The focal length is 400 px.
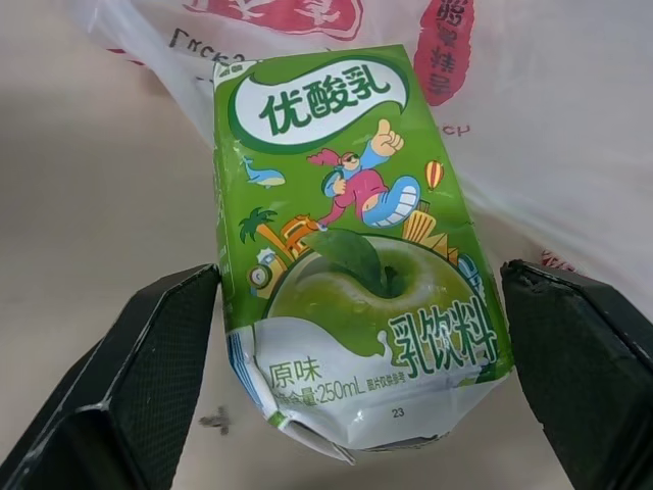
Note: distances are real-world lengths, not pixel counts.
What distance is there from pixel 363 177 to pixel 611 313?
0.192ft

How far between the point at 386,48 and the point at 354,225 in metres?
0.058

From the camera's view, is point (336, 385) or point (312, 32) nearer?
point (336, 385)

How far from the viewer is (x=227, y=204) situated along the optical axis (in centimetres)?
9.9

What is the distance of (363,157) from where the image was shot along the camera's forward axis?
0.336 feet

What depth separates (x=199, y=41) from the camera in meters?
0.164

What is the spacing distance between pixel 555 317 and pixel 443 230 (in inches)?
1.16

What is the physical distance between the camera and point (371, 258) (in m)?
0.092

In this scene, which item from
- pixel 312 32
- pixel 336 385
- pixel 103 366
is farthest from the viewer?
pixel 312 32

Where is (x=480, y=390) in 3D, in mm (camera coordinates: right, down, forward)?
(34, 31, 86)

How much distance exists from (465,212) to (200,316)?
0.065m

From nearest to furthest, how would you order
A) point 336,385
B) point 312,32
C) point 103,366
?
point 103,366 → point 336,385 → point 312,32

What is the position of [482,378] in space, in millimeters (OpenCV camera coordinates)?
(34, 28, 85)

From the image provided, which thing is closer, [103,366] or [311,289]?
[103,366]

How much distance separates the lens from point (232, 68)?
11.7 centimetres

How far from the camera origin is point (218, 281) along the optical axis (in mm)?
99

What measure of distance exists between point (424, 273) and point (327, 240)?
2.3 centimetres

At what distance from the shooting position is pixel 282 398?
8.3 cm

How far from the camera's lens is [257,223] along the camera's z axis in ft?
0.315

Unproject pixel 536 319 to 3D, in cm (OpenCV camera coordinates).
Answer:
(4.3, 1.5, 8.0)

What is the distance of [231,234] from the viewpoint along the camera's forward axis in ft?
0.312

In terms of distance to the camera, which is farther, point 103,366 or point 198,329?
point 198,329
